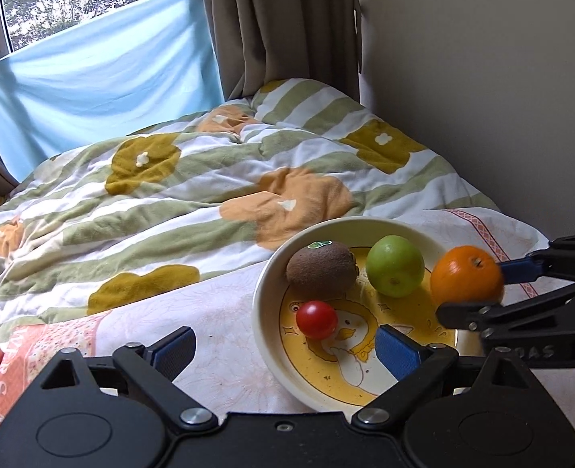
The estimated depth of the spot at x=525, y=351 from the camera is 4 in.
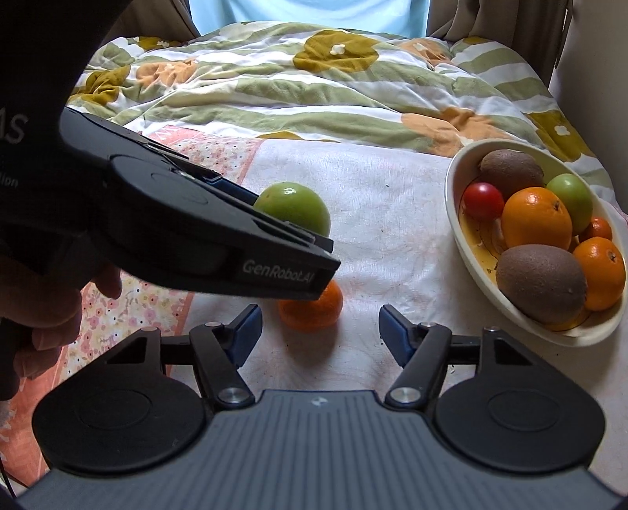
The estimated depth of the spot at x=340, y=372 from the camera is 6 in.
